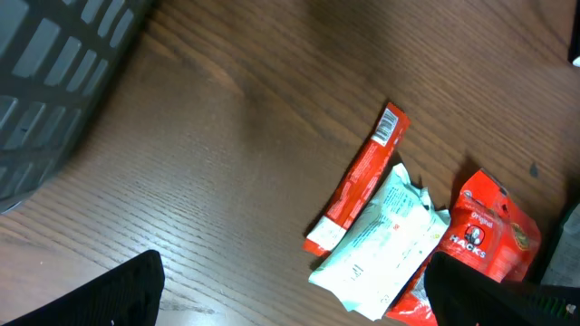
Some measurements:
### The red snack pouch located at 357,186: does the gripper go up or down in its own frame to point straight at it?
Down.

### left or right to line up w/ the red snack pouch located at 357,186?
Right.

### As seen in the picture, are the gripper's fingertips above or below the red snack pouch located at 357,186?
Below.

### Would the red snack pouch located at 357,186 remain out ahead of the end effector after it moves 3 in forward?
Yes.

